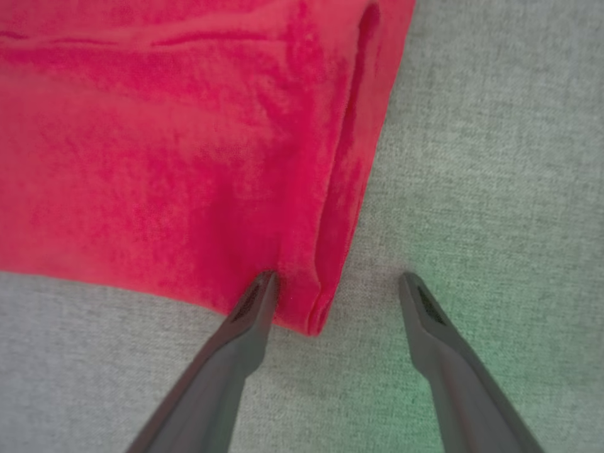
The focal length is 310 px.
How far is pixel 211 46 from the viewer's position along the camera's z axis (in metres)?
0.092

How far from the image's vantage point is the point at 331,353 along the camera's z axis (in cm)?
10.1

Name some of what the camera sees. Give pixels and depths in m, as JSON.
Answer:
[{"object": "red cloth", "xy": [120, 157], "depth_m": 0.098}]

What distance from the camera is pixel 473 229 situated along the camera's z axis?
0.095 m

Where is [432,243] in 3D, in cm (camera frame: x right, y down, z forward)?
(4.2, 0.6, 9.7)

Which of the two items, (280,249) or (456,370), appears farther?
(280,249)

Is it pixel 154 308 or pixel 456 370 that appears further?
pixel 154 308

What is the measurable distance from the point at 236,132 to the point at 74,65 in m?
0.053

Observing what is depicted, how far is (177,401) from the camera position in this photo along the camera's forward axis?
63 millimetres

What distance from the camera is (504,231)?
0.309 ft

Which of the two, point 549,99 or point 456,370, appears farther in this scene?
point 549,99

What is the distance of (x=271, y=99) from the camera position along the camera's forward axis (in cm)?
9.2

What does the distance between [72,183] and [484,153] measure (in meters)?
0.129

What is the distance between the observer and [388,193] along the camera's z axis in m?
0.096

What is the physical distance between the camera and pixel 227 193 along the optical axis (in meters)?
0.096

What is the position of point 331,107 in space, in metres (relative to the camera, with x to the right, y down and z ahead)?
(0.008, -0.033, 0.087)

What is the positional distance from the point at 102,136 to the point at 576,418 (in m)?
0.182

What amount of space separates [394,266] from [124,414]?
0.104m
